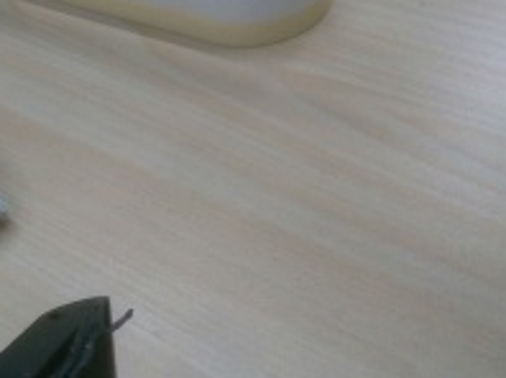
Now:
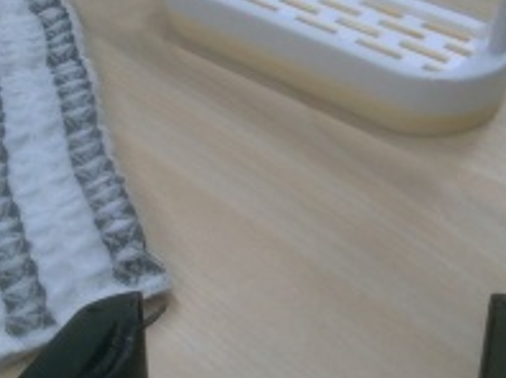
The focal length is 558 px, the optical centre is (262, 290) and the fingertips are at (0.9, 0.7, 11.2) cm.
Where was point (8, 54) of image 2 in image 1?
out of view
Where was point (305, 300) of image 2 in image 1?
[137, 204]
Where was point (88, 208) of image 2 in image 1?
out of view
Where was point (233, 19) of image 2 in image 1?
out of view
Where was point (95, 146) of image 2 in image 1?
out of view
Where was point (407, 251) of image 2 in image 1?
[236, 148]
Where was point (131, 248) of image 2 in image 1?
out of view
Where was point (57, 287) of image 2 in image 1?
out of view
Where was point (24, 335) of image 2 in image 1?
out of view
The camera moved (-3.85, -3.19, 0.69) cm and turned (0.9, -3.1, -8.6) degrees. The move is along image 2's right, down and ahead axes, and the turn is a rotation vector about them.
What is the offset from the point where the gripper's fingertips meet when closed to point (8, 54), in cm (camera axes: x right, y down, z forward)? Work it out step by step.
In image 1: out of view, so can't triangulate
Depth by eye ~ 24.0 cm
Right of the camera ~ -11.0 cm
Down from the camera ~ -10.3 cm
From the fingertips = (right, down, depth) - fingertips = (-11.0, -10.3, 24.0) - (0.9, 0.7, 11.2) = (-11.9, -11.0, 12.8) cm
Would closing now pinch that exact spot? no
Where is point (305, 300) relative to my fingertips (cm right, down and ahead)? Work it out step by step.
In image 1: (137, 204)
Lens distortion: small
With the camera's turn undone = (137, 204) rotated by (-0.9, 3.1, 8.6) degrees = (182, 198)
Disparity in x = 182 - 305 = -123 px
Pixels from centre = 182 - 262 = -80 px
Depth = (focal length * move right - pixels from centre * move ahead) / disparity = (558 * (-3.85) - (-80) * 0.69) / (-123) = (-2148.3 - (-55.2)) / (-123) = -2093.1 / (-123) = 17.0 cm
Right of the camera = (x - centre x) * depth / focal length = (305 - 262) * 17.0 / 558 = 1.3 cm
Down from the camera = (y - centre y) * depth / focal length = (300 - 290) * 17.0 / 558 = 0.3 cm
From the fingertips = (right, down, depth) - fingertips = (1.3, 0.3, 17.0) - (0.9, 0.7, 11.2) = (0.4, -0.4, 5.8) cm
Would closing now pinch that exact spot? no
